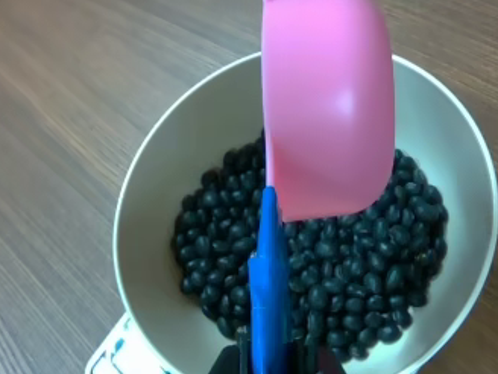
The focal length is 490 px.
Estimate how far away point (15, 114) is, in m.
0.44
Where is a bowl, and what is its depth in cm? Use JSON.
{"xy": [211, 122], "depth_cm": 26.5}
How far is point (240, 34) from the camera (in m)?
0.40
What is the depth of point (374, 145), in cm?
13.0
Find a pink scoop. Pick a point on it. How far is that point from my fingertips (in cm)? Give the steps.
Where the fingertips would meet: pixel (280, 371), depth ≈ 9.5 cm
Pink scoop: pixel (325, 46), depth ≈ 12.8 cm
Forward = object depth - fingertip depth = 12.8 - 9.5 = 3.3 cm
Right of the fingertips ≈ 1.2 cm
Down from the fingertips ≈ -7.2 cm
Total distance = √(forward² + right² + down²) = √(3.3² + 1.2² + (-7.2)²) = 8.0 cm
